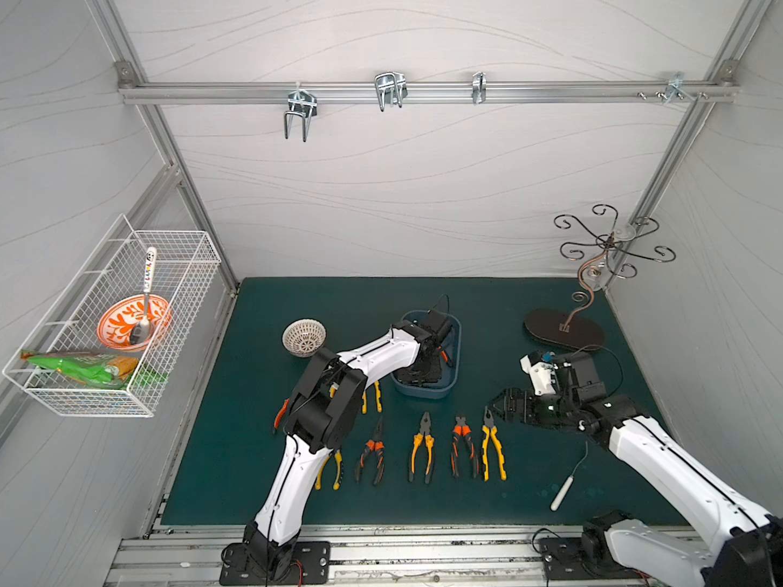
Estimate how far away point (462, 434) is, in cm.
91.0
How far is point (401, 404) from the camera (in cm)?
99.2
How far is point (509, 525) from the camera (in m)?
0.801
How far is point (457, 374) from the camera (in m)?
0.953
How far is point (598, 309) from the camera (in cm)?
101.8
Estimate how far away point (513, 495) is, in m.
0.835
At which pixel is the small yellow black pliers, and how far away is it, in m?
(489, 429), 0.914 m
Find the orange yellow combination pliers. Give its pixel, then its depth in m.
(425, 433), 0.909 m
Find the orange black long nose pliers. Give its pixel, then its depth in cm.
(371, 446), 88.5 cm
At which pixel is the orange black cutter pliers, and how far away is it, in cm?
(461, 430), 91.2 cm
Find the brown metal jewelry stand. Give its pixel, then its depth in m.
(547, 325), 1.110 m
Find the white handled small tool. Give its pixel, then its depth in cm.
(569, 480), 84.0 cm
